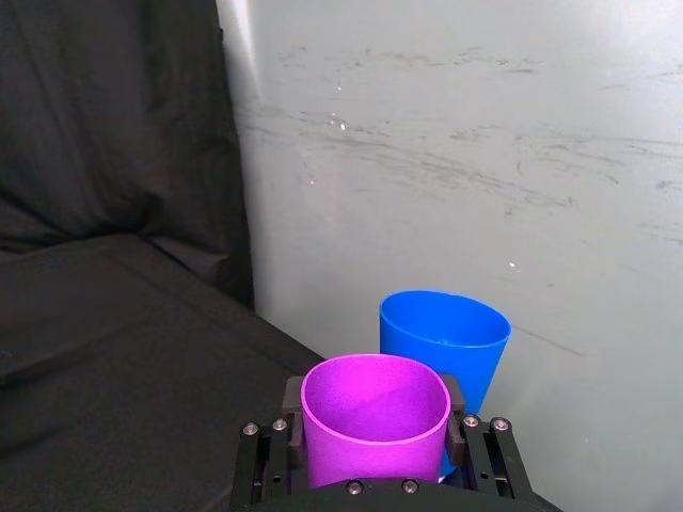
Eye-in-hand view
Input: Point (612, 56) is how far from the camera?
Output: Approx. 402 millimeters
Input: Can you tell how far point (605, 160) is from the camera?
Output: Approx. 434 millimeters
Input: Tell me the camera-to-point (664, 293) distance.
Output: Approx. 434 millimeters
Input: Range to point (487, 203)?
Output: Approx. 547 millimeters
